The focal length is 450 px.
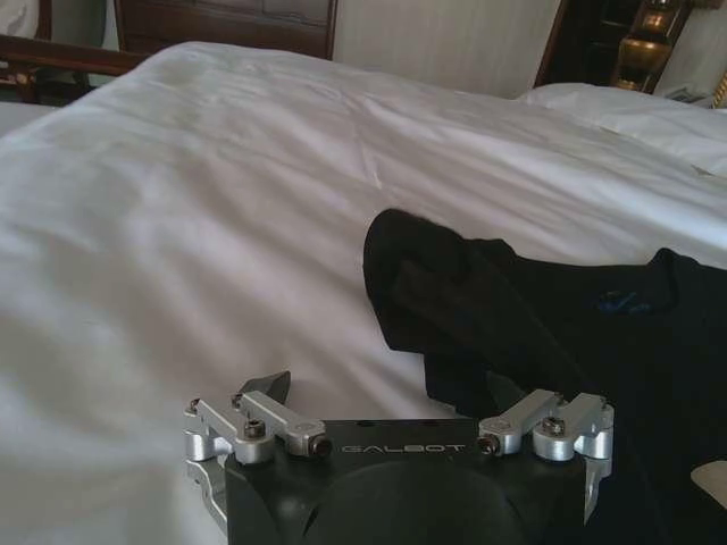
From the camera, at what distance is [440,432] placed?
0.137 meters

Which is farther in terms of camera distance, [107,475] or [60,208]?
[60,208]

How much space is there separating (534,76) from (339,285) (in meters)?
3.563

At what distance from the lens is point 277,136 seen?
0.564 m

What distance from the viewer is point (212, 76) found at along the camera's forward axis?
83.8 cm

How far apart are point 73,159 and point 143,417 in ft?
1.019

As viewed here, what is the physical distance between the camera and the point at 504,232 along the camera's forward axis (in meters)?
0.416

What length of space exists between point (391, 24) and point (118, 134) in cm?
294.3

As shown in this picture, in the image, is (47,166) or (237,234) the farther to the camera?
(47,166)

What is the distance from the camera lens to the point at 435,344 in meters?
0.238

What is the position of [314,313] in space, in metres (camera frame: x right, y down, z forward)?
(-0.030, 0.021, 0.262)

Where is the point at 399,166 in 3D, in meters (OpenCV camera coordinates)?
(0.039, -0.129, 0.515)

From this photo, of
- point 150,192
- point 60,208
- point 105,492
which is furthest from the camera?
point 150,192

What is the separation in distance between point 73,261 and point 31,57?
119.1 cm

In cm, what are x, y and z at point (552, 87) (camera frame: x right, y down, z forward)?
(59.7, -61.0, 142.3)

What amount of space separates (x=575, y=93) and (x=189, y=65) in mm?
1041

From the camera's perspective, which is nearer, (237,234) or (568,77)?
(237,234)

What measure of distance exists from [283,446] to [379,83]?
40.00 inches

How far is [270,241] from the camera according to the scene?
31.3 centimetres

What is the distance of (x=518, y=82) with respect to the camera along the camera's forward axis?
3.268 meters

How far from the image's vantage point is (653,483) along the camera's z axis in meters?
0.193

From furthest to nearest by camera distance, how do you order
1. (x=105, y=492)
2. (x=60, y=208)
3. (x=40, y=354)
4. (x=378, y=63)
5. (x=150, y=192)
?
(x=378, y=63)
(x=150, y=192)
(x=60, y=208)
(x=40, y=354)
(x=105, y=492)

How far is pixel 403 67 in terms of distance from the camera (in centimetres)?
309.6
